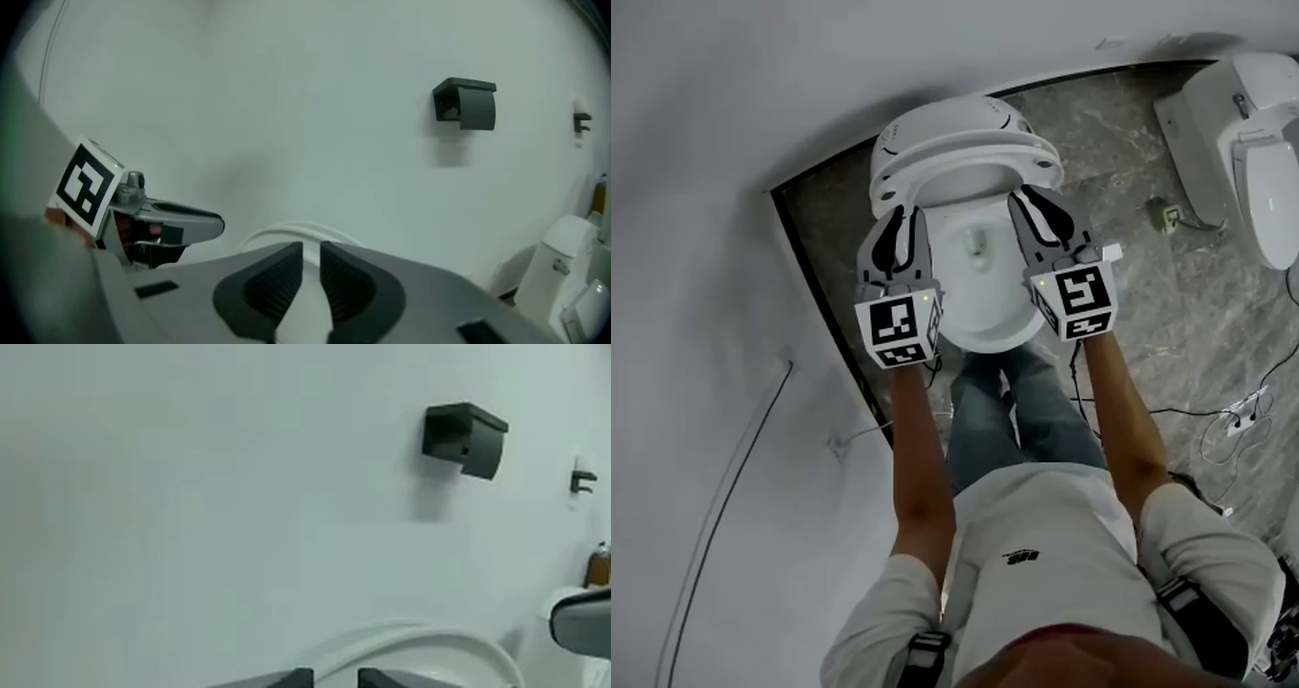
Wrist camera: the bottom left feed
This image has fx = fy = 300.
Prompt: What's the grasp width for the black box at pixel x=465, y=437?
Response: 11.4 centimetres.

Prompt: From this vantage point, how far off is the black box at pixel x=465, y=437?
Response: 53.5 centimetres.

